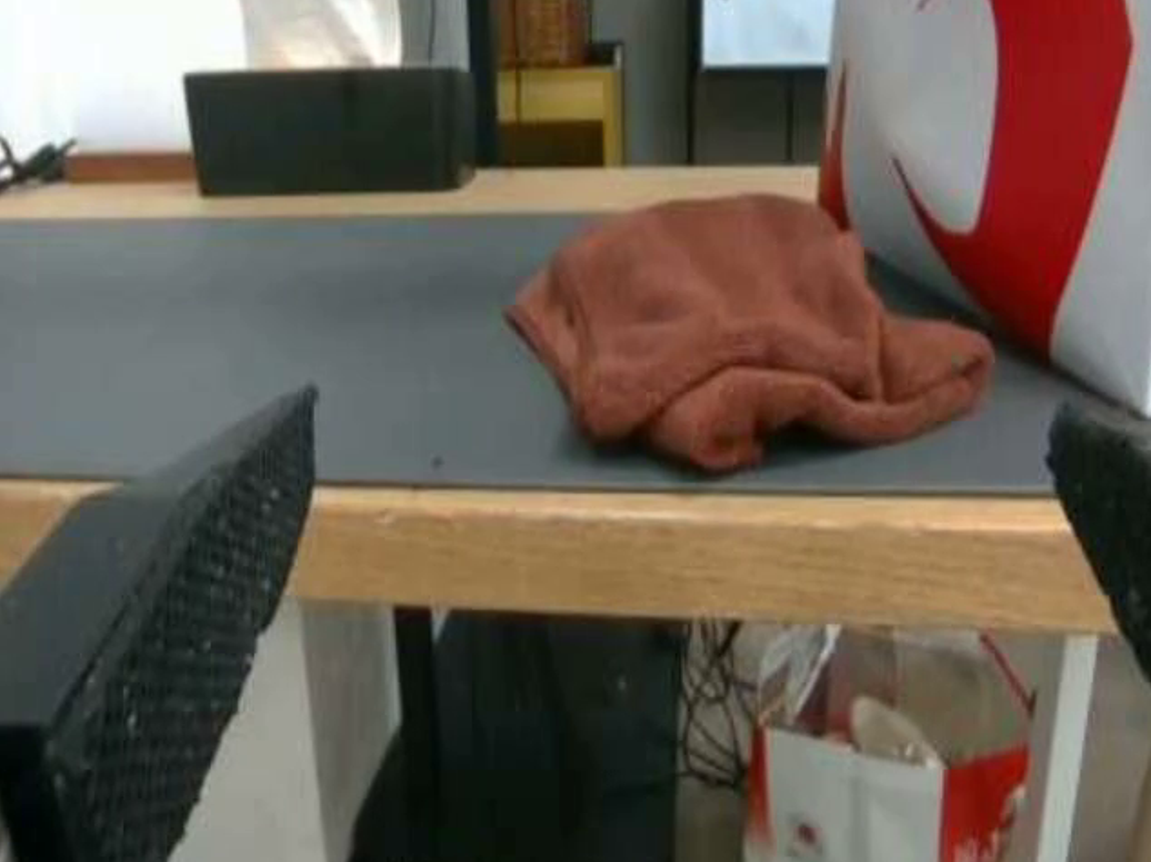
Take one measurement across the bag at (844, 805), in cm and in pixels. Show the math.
Real size ≈ 27.0 cm
Edges: (749, 799), (1013, 817)
Size in the image = √((1013 - 749)² + (817 - 799)²) = 265 px
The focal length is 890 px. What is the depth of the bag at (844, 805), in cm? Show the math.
Depth = focal length · real size / size in the image = 890 · 27.0 / 265 = 90.7 cm
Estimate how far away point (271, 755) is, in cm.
108.6
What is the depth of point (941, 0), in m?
0.360
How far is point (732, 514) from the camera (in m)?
0.230
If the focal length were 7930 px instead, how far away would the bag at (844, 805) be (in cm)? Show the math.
Depth = focal length · real size / size in the image = 7930 · 27.0 / 265 = 808.0 cm
